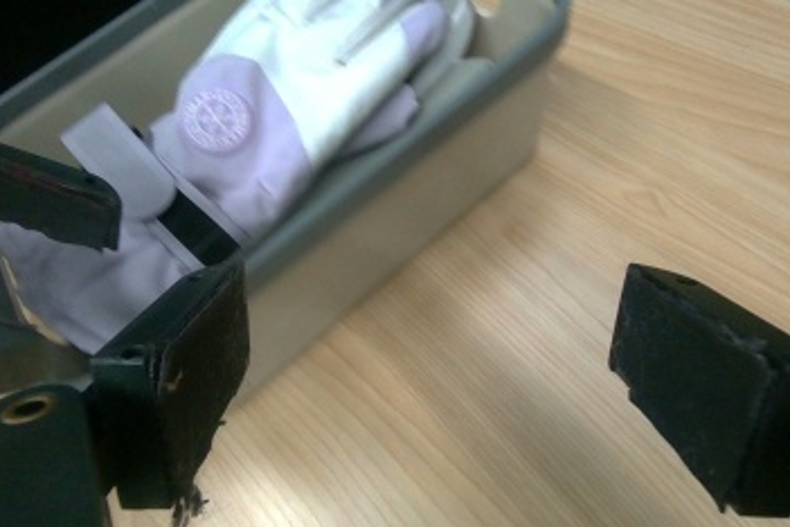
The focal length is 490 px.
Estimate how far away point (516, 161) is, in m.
0.26
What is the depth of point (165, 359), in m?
0.07
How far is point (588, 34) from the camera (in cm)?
30.4
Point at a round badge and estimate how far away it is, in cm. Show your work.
Position in the image: (214, 109)
Edge pixels: (183, 120), (248, 120)
Span in the image = 248 − 183 = 65 px
Physical span ≈ 2.8 cm
Depth = focal length × physical span / span in the image = 490 × 2.8 / 65 = 21.1 cm
